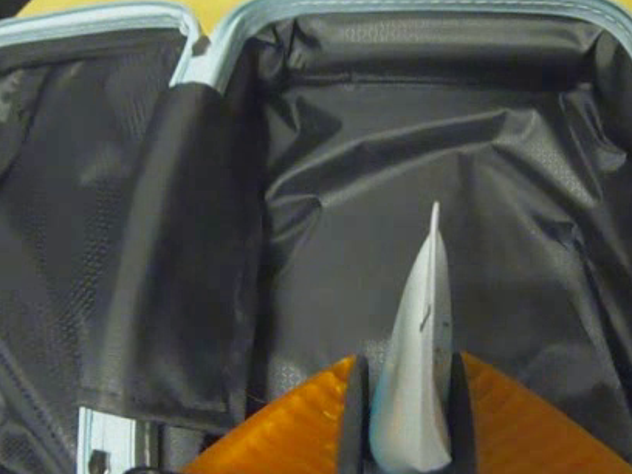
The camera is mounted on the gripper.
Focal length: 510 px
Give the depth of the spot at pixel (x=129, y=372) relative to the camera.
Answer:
15.1 cm, roughly.
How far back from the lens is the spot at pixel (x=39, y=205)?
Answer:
23.6 cm or so.
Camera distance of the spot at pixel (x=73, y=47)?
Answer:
Approximately 26.8 cm.
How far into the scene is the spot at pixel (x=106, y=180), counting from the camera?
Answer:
That's 23.2 cm.
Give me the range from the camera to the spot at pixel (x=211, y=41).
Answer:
About 22.4 cm.
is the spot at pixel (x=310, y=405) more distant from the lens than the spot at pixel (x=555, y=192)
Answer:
no
